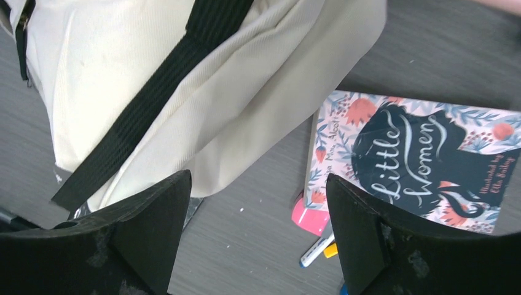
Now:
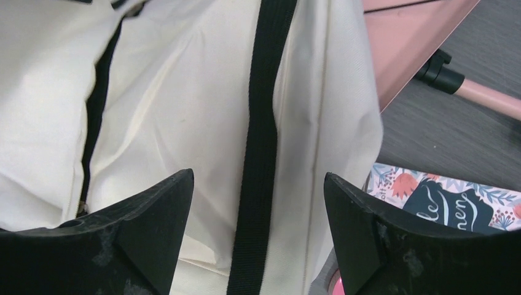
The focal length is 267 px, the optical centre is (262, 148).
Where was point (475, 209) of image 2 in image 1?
[444, 133]
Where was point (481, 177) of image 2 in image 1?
[466, 94]
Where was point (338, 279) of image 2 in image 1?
[300, 202]
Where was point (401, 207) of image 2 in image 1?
[356, 135]
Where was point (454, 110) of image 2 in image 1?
[443, 11]
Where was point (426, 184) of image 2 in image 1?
[386, 108]
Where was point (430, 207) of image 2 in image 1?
[390, 133]
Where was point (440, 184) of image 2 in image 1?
[403, 108]
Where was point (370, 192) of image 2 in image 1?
[322, 122]
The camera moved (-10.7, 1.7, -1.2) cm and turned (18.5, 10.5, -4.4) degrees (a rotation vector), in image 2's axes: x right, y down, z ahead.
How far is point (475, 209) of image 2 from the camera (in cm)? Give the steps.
In image 1: (444, 133)
Lens distortion: small
Corrected for the turn = (444, 133) rotated by (-18.5, -10.5, 4.4) degrees = (382, 230)
Shift in x = 382 - 475 = -93 px
Pixels from centre = 382 - 262 = 120 px
Depth = (focal length × move right - pixels from centre × move ahead) / shift = (267 × (-10.7) - 120 × (-1.2)) / (-93) = (-2856.9 - (-144)) / (-93) = -2712.9 / (-93) = 29.2 cm
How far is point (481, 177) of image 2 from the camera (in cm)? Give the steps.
In image 1: (466, 94)
Lens distortion: small
Corrected for the turn = (466, 94) rotated by (-18.5, -10.5, 4.4) degrees = (397, 195)
Shift in x = 397 - 481 = -84 px
Pixels from centre = 397 - 262 = 135 px
Depth = (focal length × move right - pixels from centre × move ahead) / shift = (267 × (-10.7) - 135 × (-1.2)) / (-84) = (-2856.9 - (-162)) / (-84) = -2694.9 / (-84) = 32.1 cm
